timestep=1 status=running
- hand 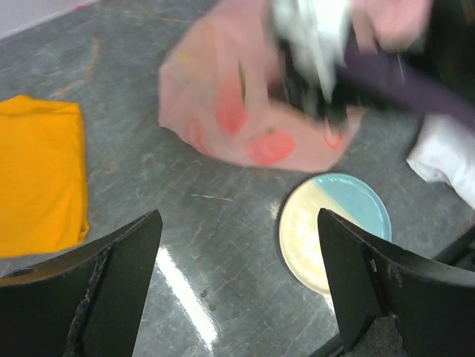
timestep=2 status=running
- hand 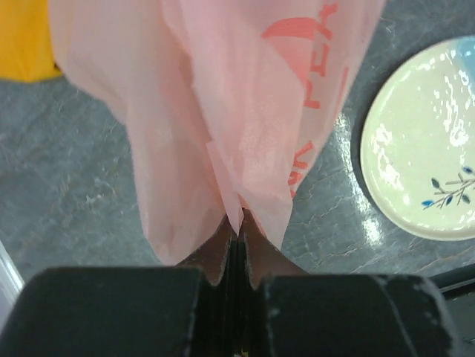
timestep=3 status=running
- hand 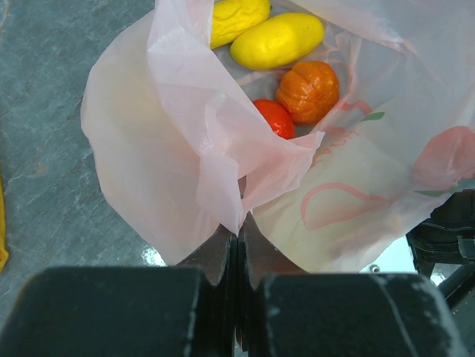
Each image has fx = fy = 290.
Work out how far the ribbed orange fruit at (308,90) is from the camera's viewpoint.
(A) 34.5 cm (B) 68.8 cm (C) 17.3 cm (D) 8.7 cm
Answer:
(A) 34.5 cm
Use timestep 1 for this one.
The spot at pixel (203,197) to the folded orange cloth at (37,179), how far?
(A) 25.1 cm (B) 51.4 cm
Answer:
(A) 25.1 cm
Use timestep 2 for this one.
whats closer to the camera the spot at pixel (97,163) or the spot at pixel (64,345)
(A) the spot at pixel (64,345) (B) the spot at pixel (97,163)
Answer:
(A) the spot at pixel (64,345)
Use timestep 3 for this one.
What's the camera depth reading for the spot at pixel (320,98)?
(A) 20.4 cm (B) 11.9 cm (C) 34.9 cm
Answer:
(C) 34.9 cm
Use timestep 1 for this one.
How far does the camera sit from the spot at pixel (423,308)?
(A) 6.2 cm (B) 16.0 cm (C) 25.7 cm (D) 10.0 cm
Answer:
(A) 6.2 cm
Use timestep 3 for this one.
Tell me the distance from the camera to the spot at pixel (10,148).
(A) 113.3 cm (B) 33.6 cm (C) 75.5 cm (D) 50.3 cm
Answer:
(B) 33.6 cm
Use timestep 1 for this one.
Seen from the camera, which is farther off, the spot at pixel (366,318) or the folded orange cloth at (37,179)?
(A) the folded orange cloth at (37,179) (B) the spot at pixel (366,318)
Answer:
(A) the folded orange cloth at (37,179)
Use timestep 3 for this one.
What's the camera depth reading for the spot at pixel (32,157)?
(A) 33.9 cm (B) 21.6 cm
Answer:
(A) 33.9 cm
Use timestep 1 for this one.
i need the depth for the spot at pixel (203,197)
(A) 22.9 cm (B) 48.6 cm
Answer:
(B) 48.6 cm
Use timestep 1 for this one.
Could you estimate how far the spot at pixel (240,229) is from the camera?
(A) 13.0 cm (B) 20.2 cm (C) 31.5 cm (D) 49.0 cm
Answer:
(D) 49.0 cm
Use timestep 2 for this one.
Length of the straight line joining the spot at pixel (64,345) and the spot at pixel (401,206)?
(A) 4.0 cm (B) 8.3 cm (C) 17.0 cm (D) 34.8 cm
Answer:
(D) 34.8 cm
